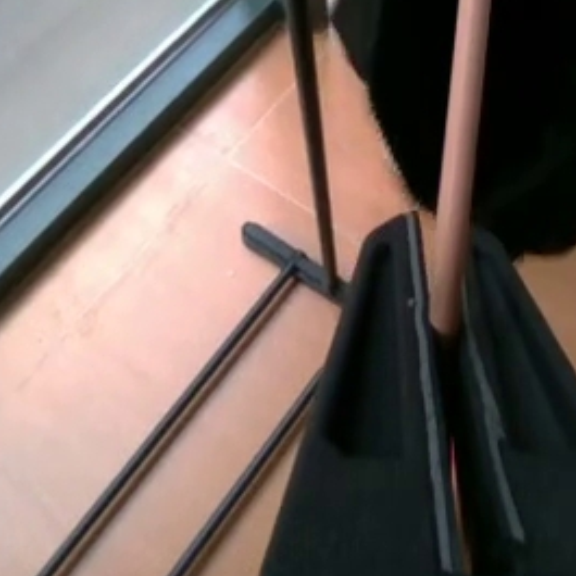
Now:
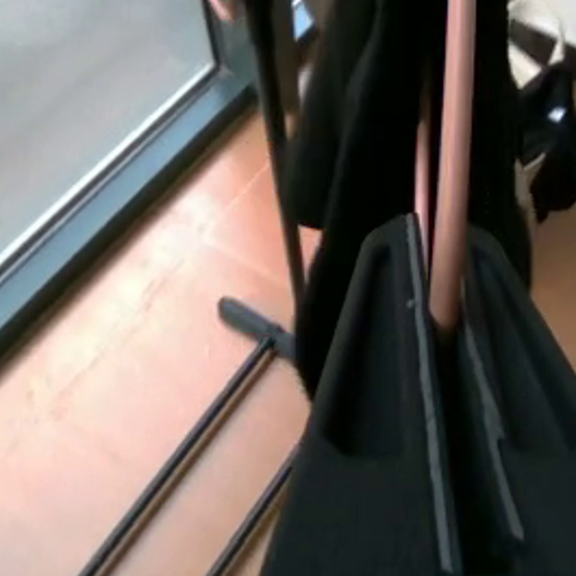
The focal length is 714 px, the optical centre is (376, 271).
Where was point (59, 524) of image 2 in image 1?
[89, 438]
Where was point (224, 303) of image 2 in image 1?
[248, 228]
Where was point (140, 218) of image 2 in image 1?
[164, 137]
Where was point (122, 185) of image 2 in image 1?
[146, 103]
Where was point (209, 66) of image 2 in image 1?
out of view
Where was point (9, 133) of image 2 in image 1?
[32, 48]
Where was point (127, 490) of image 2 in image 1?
[153, 408]
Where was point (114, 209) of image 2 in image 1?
[138, 128]
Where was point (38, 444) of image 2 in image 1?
[66, 361]
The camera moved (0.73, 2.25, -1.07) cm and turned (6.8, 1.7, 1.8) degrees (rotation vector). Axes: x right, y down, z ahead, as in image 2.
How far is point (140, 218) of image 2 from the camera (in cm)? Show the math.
Match in image 1: (164, 137)
Lens distortion: small
Corrected for the turn = (164, 137) rotated by (-6.8, -1.7, -1.8) degrees = (141, 229)
Parallax in y = 229 - 218 = 11 px
Pixels from centre = 229 - 271 = -42 px
Depth = (focal length × move down - pixels from centre × move ahead) / parallax = (714 × 2.25 - (-42) × (-1.07)) / 11 = (1606.5 - 44.94) / 11 = 1561.56 / 11 = 142.0 cm
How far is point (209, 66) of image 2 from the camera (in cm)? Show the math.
Match in image 1: out of view, so can't triangulate
Estimated depth ≈ 159.6 cm
